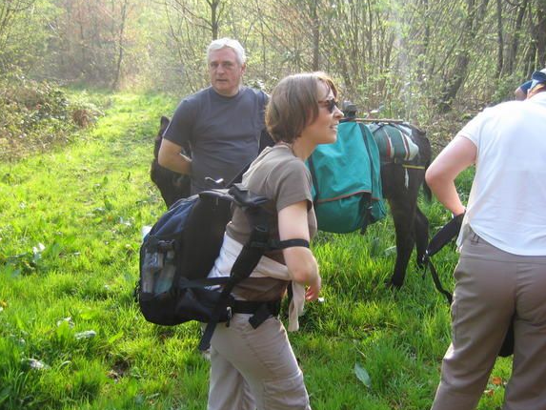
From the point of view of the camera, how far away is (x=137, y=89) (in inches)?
934

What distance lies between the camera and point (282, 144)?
80.0 inches

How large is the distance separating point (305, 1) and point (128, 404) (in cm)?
634

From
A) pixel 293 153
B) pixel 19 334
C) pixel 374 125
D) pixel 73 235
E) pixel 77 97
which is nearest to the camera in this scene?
pixel 293 153

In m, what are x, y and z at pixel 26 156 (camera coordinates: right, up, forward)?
(-5.08, 0.99, 10.49)

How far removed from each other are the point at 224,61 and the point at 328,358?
216cm

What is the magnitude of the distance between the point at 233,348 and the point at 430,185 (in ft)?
3.68

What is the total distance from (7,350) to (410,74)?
6.16m

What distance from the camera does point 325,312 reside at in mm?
4028

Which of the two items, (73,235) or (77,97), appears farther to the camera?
(77,97)

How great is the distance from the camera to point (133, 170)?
9.63 metres

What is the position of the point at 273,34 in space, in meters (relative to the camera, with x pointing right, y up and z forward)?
(0.02, 2.89, 8.68)

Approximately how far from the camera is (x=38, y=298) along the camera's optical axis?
4.16m

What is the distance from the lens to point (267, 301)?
206 centimetres

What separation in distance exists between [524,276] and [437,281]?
76 cm

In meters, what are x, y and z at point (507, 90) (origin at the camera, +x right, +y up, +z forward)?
(3.38, 1.66, 7.41)

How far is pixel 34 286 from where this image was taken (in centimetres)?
442

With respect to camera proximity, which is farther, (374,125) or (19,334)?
(374,125)

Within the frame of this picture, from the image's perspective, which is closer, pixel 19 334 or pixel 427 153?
pixel 19 334

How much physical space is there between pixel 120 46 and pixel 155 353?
934 inches

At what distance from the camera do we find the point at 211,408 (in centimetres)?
240

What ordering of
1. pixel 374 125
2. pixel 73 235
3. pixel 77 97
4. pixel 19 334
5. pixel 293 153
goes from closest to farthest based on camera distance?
pixel 293 153, pixel 19 334, pixel 374 125, pixel 73 235, pixel 77 97

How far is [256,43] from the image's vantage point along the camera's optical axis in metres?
9.97
